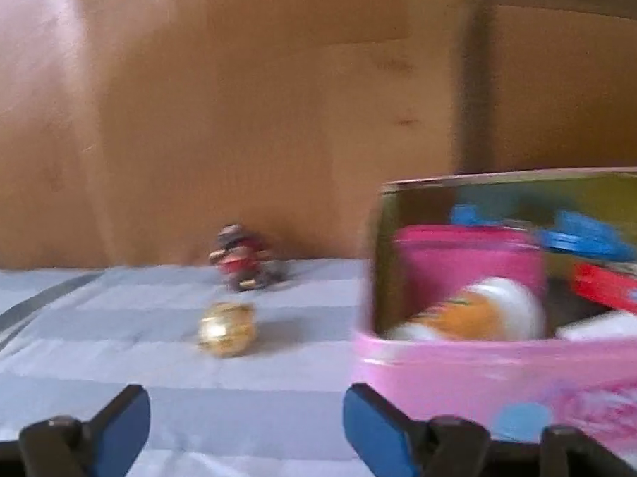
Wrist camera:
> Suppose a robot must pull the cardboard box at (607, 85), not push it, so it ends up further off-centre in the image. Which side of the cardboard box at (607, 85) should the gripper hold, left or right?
right
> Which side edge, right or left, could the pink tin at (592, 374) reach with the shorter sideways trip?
right
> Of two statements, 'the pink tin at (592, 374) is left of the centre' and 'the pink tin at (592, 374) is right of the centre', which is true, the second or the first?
the second
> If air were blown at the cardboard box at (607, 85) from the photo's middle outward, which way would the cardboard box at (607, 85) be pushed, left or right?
right
